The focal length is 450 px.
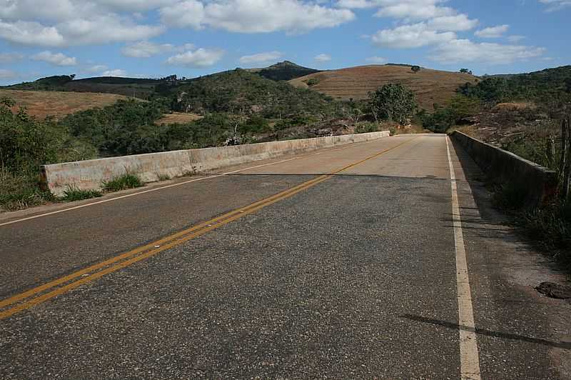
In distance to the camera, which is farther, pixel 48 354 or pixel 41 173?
pixel 41 173

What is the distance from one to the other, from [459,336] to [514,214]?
5330mm

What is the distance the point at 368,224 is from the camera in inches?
273

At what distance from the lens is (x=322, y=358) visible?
3061 mm

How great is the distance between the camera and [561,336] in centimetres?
345

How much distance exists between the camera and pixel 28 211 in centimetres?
843

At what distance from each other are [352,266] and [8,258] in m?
4.01

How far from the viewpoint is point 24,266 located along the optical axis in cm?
494

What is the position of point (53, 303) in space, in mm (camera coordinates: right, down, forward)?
(-2030, 988, 3898)

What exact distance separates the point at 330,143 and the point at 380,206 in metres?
23.9

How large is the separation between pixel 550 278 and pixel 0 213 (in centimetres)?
903

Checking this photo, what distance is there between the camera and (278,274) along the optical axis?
468cm

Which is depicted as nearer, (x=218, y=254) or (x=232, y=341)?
(x=232, y=341)

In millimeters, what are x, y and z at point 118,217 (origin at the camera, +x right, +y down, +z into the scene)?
(-2818, 463, 7512)

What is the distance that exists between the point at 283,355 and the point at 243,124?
76101 millimetres

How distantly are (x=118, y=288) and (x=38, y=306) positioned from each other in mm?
680

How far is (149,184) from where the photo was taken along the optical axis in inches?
473

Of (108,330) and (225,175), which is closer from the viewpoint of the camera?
(108,330)

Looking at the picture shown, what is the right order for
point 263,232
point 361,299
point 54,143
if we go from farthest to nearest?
point 54,143 → point 263,232 → point 361,299

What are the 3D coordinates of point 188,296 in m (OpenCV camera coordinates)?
(-0.89, 0.97, 4.09)

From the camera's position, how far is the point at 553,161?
8.86 metres

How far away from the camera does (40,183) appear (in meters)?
9.64

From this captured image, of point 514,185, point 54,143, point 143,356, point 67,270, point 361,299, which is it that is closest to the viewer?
point 143,356
